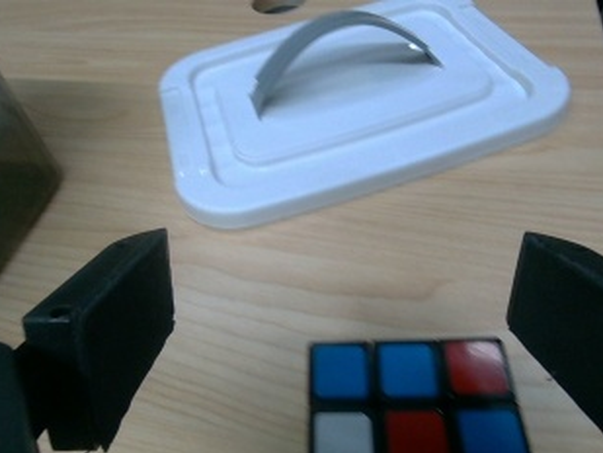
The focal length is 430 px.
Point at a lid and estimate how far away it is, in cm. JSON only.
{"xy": [336, 106], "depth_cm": 26.5}
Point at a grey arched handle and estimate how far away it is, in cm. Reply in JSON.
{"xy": [336, 20], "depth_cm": 25.0}
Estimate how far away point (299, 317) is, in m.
0.193
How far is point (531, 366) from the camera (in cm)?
16.9
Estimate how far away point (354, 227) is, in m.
0.219
